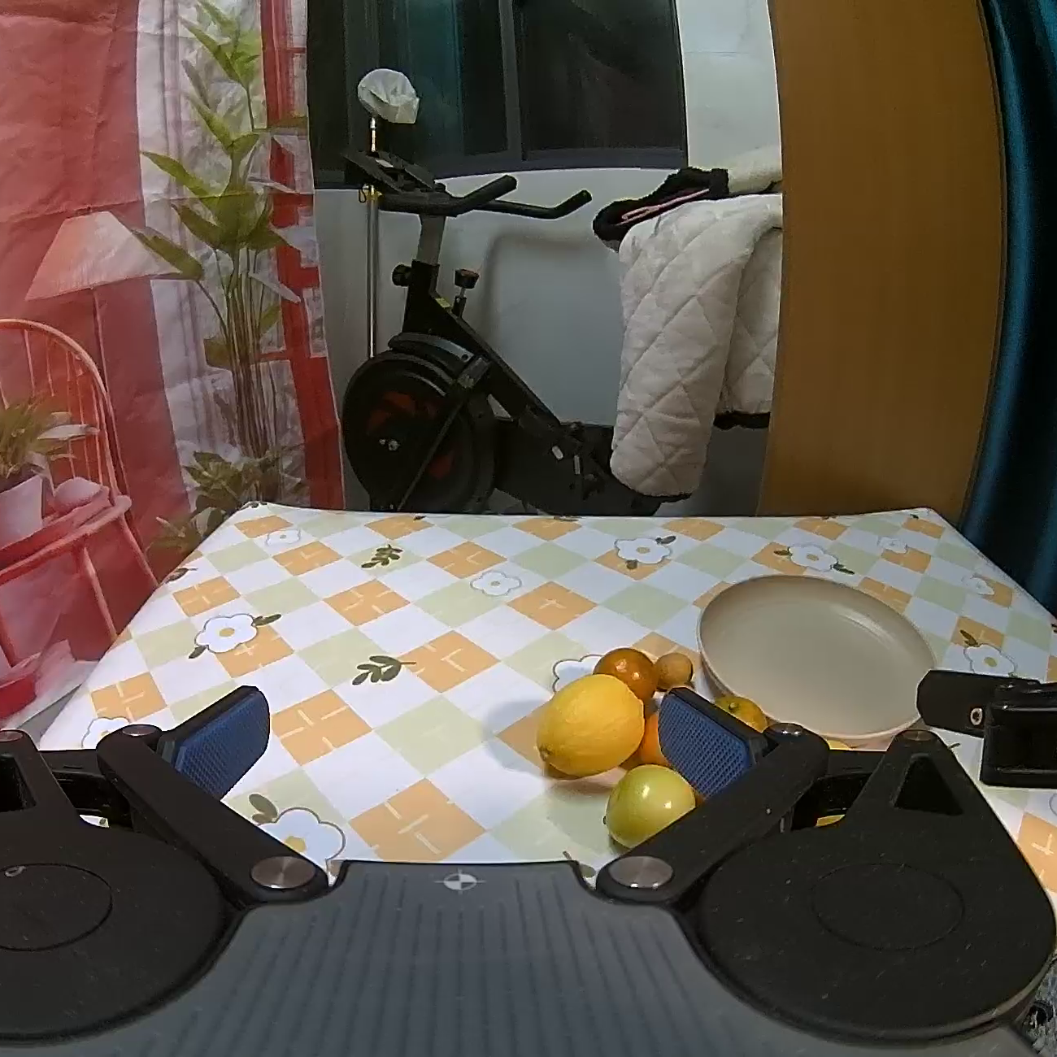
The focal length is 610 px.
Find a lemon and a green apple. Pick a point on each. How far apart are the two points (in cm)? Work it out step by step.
Lemon: pixel (590, 724), depth ≈ 31.6 cm
Green apple: pixel (649, 798), depth ≈ 27.5 cm
Gap in the image plane ≈ 3.7 cm
Depth gap = 31.6 - 27.5 = 4.1 cm
Distance = sqrt(gap in the image plane^2 + depth gap^2) = sqrt(3.7^2 + 4.1^2) = 5.5 cm
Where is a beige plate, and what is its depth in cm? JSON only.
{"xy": [816, 651], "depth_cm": 40.8}
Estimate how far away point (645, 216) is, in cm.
95.5
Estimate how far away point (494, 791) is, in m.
0.335
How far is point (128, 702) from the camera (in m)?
0.402
